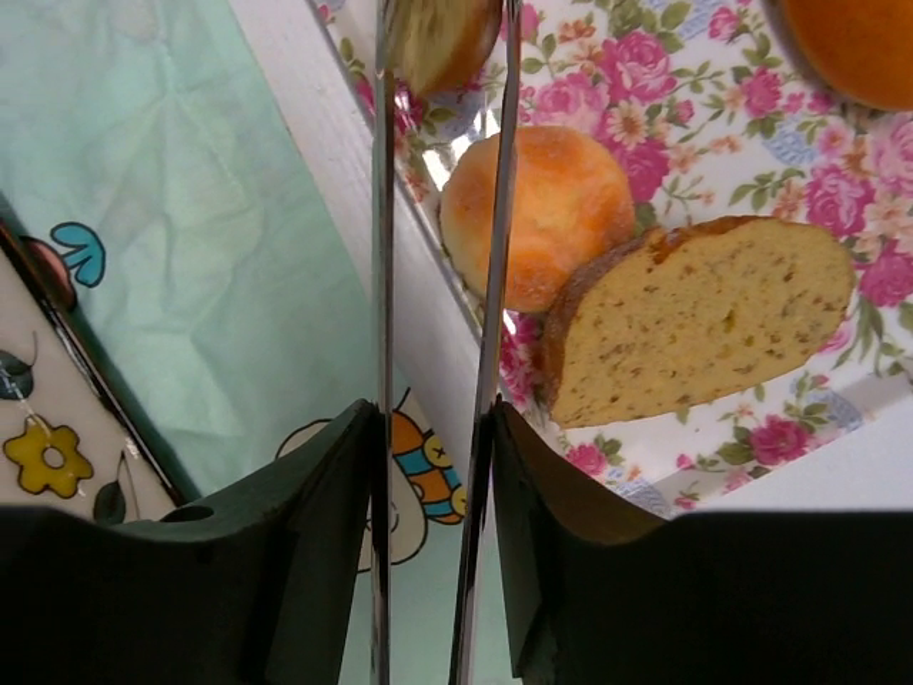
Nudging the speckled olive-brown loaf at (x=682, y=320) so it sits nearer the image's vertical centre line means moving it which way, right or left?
left

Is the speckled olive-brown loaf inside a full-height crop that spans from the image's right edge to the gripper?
yes

